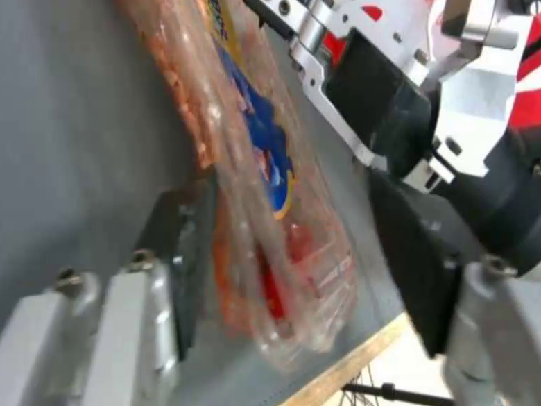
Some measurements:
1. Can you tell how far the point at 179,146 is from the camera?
about 0.164 meters
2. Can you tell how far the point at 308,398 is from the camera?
about 0.173 meters
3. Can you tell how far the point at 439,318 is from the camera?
about 0.088 meters
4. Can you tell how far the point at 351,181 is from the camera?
about 0.327 meters
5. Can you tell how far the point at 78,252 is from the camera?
about 0.108 meters
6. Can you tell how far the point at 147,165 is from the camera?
about 0.143 meters
